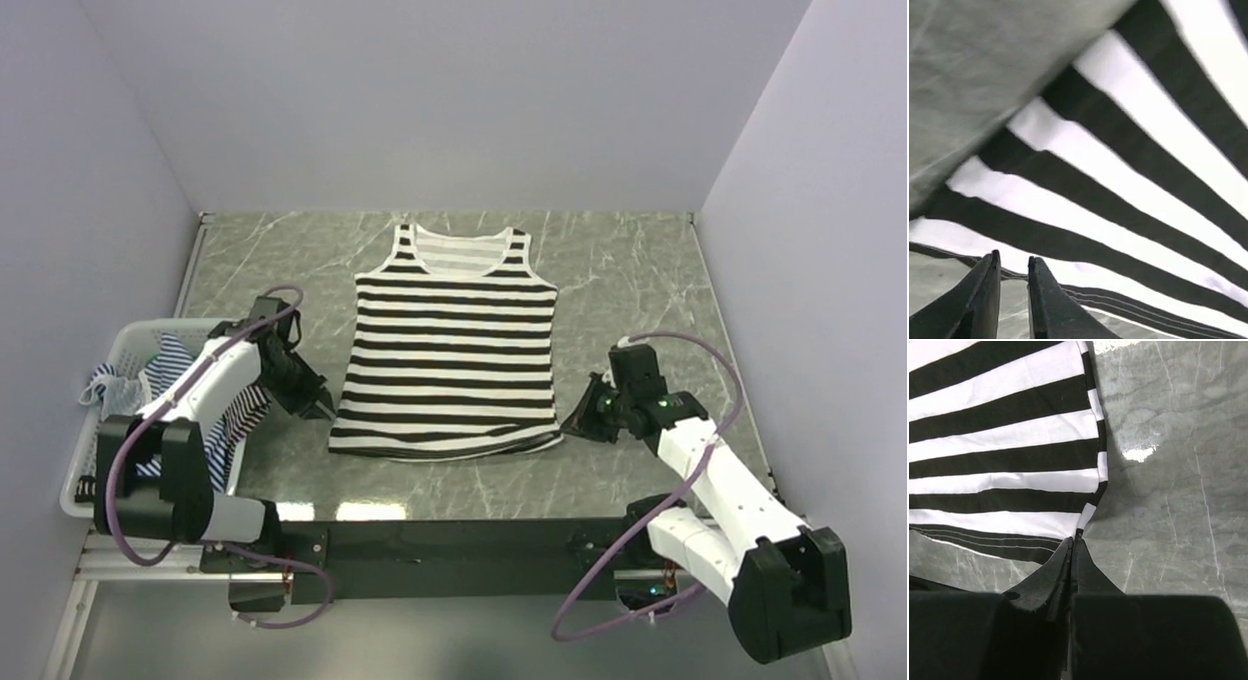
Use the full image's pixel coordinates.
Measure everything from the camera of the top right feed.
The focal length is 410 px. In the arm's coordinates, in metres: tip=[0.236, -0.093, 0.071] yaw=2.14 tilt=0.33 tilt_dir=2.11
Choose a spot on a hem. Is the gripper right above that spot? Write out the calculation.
Hem: at (1149, 319)
Where the gripper would land: (973, 150)
Error right in the image ≈ 0.142 m
Error up in the image ≈ -0.242 m
Image right, in the arm's axes = (cos(yaw), sin(yaw)) = (cos(2.14), sin(2.14)) = (-0.539, 0.842)
Image up, in the arm's axes = (-sin(yaw), cos(yaw)) = (-0.842, -0.539)
Move = error right * image right + error up * image up = 0.142 * (-0.539, 0.842) + (-0.242) * (-0.842, -0.539) = (0.127, 0.250) m
Target = tip + move = (0.236, -0.093) + (0.127, 0.250) = (0.363, 0.157) m
Distance to move = sqrt(0.127^2 + 0.250^2) = 0.280 m
Lined up (within 0.02 m)? 0.280 >= 0.02, so no
